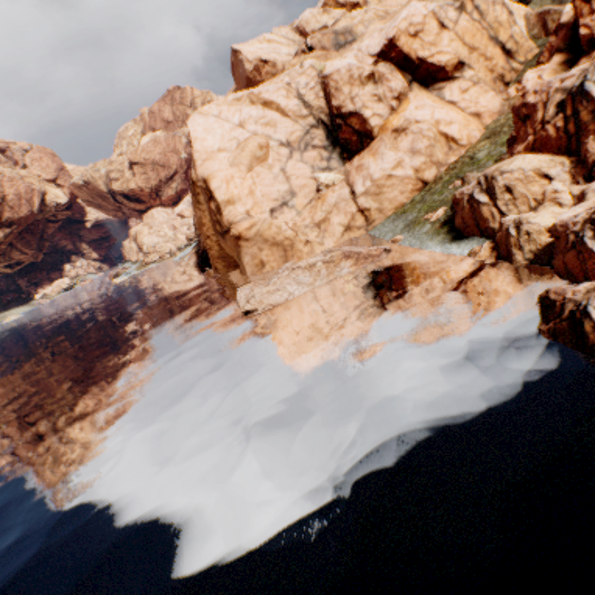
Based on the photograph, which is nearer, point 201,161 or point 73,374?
point 73,374

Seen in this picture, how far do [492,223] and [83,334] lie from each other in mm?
49801

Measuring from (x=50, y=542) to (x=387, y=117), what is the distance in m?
52.1

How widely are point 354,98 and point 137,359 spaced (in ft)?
126

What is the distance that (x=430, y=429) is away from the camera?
16.8 meters

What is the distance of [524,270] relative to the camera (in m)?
26.2

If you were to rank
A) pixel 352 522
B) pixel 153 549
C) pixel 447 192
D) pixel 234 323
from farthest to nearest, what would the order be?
1. pixel 447 192
2. pixel 234 323
3. pixel 153 549
4. pixel 352 522

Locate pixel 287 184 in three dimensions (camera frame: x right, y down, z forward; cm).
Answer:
(-120, -1354, 5918)

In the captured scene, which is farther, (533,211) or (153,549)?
(533,211)

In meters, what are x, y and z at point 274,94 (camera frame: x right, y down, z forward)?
(-2.79, -25.21, 61.08)

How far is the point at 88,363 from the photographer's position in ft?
150

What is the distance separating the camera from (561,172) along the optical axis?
2844 centimetres

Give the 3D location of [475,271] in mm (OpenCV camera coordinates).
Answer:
(10325, -1516, 28717)

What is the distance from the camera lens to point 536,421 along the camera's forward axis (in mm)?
15073

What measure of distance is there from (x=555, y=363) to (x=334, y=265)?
2369cm

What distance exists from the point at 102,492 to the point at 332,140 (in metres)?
51.1

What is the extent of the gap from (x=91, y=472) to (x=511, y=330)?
20294 millimetres

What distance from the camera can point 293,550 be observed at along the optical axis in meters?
14.2

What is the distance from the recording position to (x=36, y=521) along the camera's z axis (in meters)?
21.7

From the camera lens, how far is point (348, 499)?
50.0 ft

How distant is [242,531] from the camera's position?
15775 millimetres

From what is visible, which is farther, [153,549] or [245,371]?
[245,371]

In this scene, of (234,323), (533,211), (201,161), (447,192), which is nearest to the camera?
(533,211)
